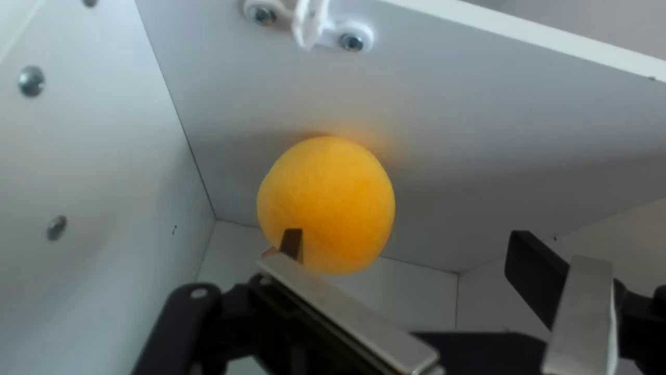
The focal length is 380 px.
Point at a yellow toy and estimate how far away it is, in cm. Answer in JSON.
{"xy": [324, 194], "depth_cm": 16.0}
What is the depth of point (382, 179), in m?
0.174
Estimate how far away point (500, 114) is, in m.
0.149
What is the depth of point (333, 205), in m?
0.160
